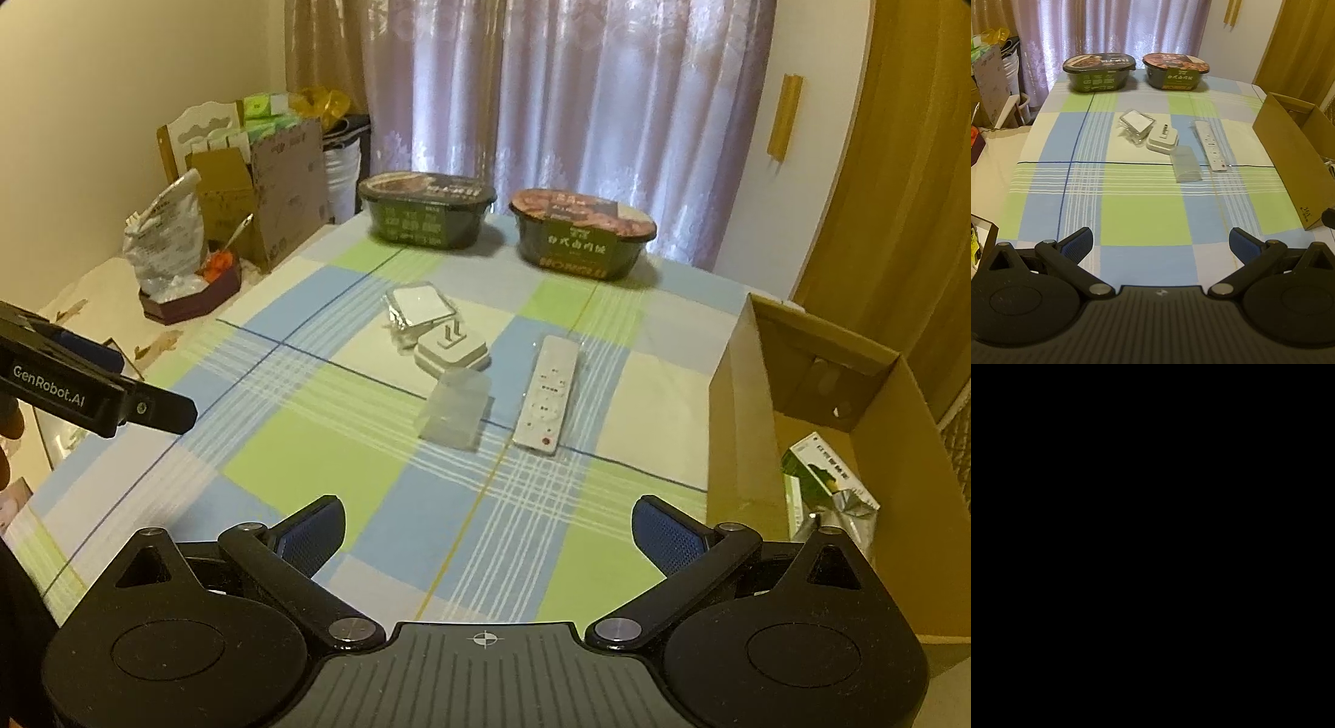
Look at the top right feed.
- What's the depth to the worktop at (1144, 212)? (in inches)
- about 14 inches
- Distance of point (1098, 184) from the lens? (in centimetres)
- about 38 centimetres
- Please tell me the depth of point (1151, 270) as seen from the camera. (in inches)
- about 12 inches
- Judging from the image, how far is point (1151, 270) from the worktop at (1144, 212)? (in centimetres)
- about 10 centimetres
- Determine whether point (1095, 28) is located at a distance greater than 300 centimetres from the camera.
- no
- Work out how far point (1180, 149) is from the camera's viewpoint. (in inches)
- about 18 inches
